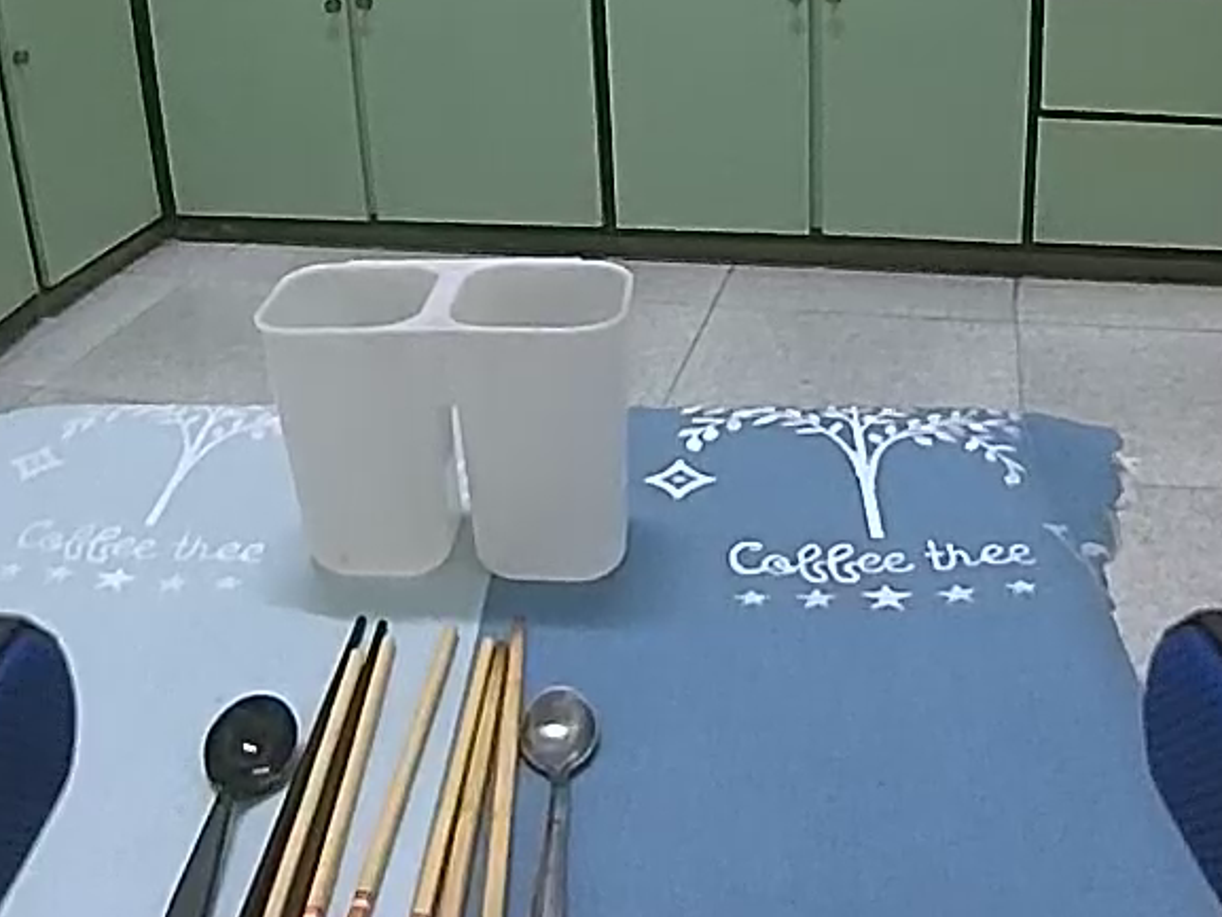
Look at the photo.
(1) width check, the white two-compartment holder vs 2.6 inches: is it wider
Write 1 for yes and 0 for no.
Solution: 1
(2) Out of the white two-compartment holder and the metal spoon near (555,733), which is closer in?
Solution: the metal spoon
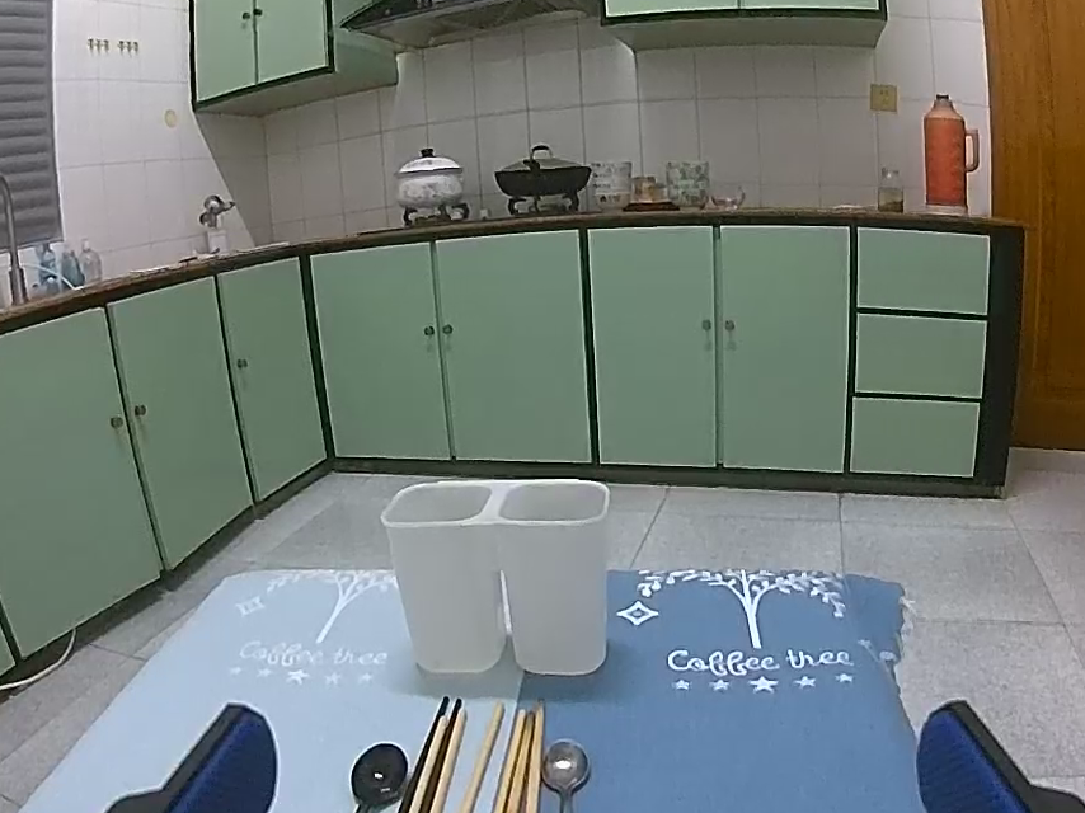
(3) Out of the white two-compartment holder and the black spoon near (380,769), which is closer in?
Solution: the black spoon
